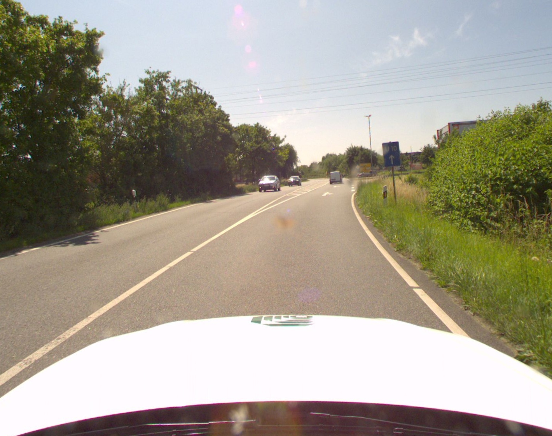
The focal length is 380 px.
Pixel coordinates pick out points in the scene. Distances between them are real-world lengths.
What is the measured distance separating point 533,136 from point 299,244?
18.5ft

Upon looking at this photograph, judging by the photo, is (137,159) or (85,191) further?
(137,159)

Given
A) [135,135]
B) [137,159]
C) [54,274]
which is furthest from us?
[135,135]

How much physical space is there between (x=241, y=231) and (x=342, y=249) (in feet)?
11.5

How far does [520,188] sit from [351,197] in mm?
14456

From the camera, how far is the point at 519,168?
26.1ft

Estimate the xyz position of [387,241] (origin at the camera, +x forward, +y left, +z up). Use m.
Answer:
(8.37, -2.42, -0.47)

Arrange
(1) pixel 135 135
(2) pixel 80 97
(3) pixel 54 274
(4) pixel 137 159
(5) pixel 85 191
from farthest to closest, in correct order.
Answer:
1. (1) pixel 135 135
2. (4) pixel 137 159
3. (5) pixel 85 191
4. (2) pixel 80 97
5. (3) pixel 54 274

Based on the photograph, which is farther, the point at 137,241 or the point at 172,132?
the point at 172,132

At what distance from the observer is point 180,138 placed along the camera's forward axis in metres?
23.7

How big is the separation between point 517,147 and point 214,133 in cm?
2372

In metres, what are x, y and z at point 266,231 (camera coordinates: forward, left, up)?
(10.07, 0.29, -0.32)

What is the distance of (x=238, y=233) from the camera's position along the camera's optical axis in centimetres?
981

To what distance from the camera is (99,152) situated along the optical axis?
16497 millimetres

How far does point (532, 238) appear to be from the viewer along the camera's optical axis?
24.6 feet

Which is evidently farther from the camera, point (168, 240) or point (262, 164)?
point (262, 164)

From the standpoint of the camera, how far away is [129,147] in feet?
64.1

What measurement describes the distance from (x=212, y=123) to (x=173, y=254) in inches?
876

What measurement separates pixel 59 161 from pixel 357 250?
36.4 ft

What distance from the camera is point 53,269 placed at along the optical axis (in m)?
6.41

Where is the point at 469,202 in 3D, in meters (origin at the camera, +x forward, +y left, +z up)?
(9.03, -4.59, 0.39)

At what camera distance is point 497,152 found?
872 cm

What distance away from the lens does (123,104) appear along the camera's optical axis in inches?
829
